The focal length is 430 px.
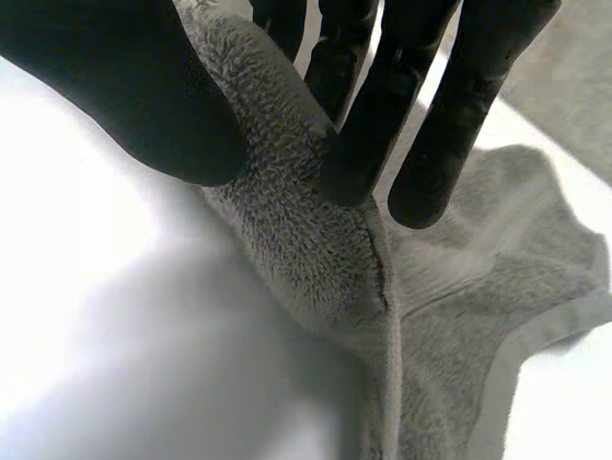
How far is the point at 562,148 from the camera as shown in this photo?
622 mm

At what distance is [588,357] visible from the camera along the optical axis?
0.337m

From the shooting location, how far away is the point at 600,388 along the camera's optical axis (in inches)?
12.88

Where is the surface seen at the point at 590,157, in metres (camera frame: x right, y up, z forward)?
(0.391, 0.101, 0.605)

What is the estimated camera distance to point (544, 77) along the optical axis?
620 millimetres

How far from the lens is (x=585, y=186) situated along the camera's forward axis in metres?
0.556

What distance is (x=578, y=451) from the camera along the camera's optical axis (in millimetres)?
291

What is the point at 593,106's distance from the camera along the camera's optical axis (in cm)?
59.0

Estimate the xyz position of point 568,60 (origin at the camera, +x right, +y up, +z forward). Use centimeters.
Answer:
(36.0, 23.2, 59.7)

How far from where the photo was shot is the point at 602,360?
34.2 cm

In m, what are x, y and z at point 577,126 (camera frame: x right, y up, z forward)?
(0.376, 0.144, 0.607)

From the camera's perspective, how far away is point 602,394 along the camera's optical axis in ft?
1.063
